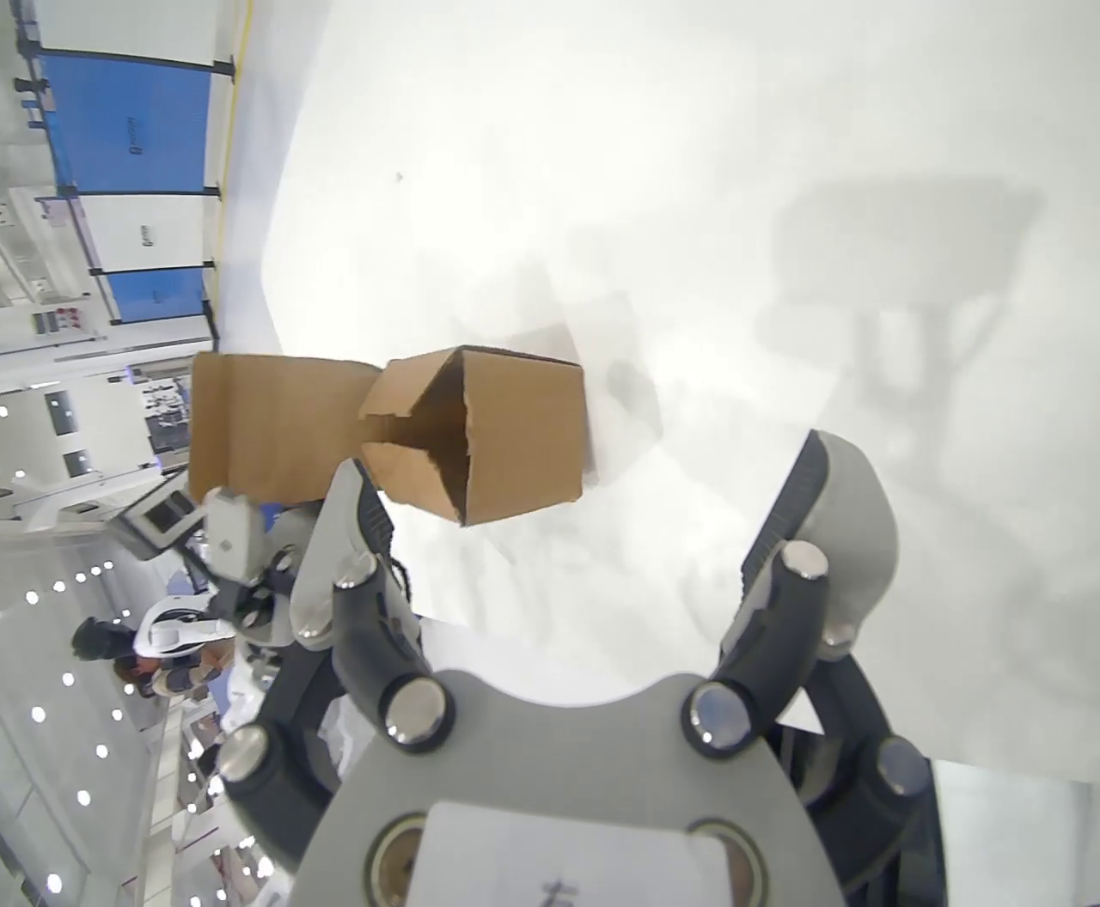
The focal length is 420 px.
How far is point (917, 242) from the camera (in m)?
0.13
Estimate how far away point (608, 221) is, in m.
0.20
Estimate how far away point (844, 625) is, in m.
0.07
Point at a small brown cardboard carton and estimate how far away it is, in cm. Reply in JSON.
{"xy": [498, 426], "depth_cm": 18.6}
